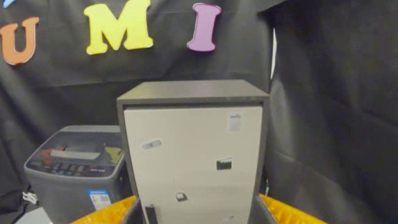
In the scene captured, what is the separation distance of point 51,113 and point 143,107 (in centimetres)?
96.2

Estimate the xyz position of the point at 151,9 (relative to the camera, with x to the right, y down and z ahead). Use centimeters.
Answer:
(-23.8, -59.7, 102.6)

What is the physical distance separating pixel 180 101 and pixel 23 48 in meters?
1.152

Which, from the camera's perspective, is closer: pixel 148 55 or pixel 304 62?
pixel 304 62

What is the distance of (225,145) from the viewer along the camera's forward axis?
22.09 inches

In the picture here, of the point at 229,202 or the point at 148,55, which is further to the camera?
the point at 148,55

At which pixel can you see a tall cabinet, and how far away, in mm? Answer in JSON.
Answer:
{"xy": [196, 173], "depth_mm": 592}

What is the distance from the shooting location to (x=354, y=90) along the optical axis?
0.557m

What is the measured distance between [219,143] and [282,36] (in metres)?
0.720

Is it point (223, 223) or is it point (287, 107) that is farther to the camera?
point (287, 107)

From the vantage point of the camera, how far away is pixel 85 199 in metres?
0.607

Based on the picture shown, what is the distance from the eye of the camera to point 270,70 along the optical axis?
1.087 meters

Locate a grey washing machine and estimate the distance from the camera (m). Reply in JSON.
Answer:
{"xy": [77, 173], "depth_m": 0.625}

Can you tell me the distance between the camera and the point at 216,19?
1.110 meters

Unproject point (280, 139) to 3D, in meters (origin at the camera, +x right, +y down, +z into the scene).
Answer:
(0.424, 0.163, 1.118)

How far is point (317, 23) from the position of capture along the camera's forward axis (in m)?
0.668

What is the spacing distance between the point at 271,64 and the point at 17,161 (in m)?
1.691

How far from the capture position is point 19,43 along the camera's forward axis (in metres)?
0.970

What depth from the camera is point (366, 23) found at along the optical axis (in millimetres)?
438
